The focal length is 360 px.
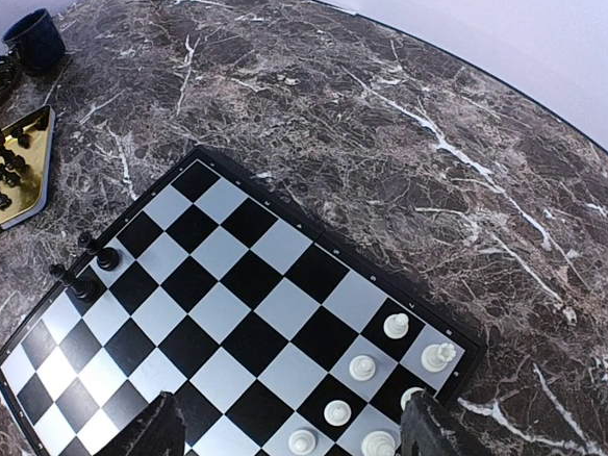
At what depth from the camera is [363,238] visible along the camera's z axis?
10.58 inches

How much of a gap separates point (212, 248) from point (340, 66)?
253mm

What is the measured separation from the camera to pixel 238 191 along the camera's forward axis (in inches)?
10.85

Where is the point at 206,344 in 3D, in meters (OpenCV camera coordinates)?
(-0.063, 0.076, 0.219)

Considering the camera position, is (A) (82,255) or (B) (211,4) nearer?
(A) (82,255)

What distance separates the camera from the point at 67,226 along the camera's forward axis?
0.289 meters

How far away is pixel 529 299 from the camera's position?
0.776 ft

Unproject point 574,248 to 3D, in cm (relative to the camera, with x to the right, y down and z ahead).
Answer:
(23.8, 1.7, 25.3)

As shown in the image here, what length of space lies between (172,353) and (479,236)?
245 mm

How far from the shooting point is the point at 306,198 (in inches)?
11.37

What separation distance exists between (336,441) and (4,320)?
30.8 centimetres

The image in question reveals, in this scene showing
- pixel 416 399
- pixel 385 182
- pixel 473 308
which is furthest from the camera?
pixel 385 182

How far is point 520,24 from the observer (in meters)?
0.312

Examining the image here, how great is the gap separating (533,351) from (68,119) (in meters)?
0.538

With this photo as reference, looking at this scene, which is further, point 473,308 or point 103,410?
point 473,308

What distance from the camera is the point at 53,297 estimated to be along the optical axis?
0.776 feet

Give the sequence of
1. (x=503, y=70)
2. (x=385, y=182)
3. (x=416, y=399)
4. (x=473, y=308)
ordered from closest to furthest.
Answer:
1. (x=416, y=399)
2. (x=473, y=308)
3. (x=385, y=182)
4. (x=503, y=70)

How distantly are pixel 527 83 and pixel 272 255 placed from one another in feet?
1.232

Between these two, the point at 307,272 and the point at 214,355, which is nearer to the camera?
the point at 214,355

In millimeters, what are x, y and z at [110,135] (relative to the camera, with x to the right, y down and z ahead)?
(-209, -101, 341)

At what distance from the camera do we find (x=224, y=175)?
0.283 m

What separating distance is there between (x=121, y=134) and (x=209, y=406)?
0.949 feet

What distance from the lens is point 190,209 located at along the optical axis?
0.269m
